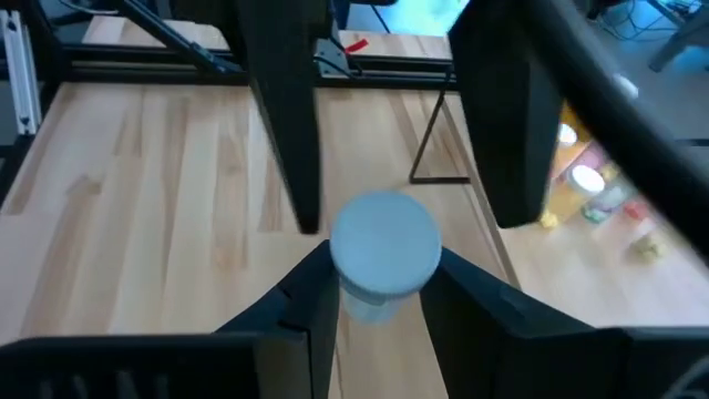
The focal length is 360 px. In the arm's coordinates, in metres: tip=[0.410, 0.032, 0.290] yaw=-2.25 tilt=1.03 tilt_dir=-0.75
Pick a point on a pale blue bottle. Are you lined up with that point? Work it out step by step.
Pale blue bottle: at (381, 246)
Going straight down, the gripper lands at: (387, 257)
Error right in the picture ≈ -0.007 m
Error up in the picture ≈ -0.009 m (measured parallel to the ground, though from here the point appears above the landing spot)
Picture right, in the arm's axes = (cos(yaw), sin(yaw)) = (cos(-2.25), sin(-2.25)) = (-0.628, -0.778)
Picture up, in the arm's axes = (-sin(yaw), cos(yaw)) = (0.778, -0.628)
Move = error right * picture right + error up * picture up = -0.007 * (-0.628, -0.778) + (-0.009) * (0.778, -0.628) = (-0.003, 0.011) m
Target = tip + move = (0.410, 0.032) + (-0.003, 0.011) = (0.407, 0.043) m
Length of the move = sqrt((-0.003)^2 + 0.011^2) = 0.011 m
Lined up (within 0.02 m)? 0.011 < 0.02, so yes
